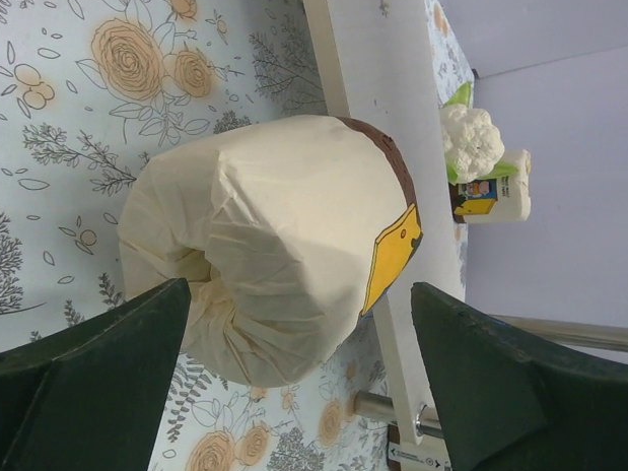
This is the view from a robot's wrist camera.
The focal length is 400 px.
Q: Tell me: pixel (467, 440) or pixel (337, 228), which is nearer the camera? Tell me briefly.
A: Comparing pixel (467, 440) with pixel (337, 228), the nearer to the camera is pixel (467, 440).
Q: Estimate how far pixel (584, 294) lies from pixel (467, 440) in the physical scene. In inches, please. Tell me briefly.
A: Pixel (467, 440) and pixel (584, 294) are 30.2 inches apart.
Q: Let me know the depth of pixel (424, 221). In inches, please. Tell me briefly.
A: The estimated depth of pixel (424, 221) from the camera is 14.9 inches.
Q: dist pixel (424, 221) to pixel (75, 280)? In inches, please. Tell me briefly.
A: Pixel (424, 221) and pixel (75, 280) are 11.6 inches apart.
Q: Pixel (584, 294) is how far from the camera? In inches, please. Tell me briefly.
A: The range from the camera to pixel (584, 294) is 28.3 inches.
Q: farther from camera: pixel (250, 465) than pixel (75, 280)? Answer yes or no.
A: yes
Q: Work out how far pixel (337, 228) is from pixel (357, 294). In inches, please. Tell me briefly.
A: Taking depth into account, pixel (337, 228) and pixel (357, 294) are 1.1 inches apart.
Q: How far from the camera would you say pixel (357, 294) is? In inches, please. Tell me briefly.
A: The estimated depth of pixel (357, 294) from the camera is 6.2 inches.
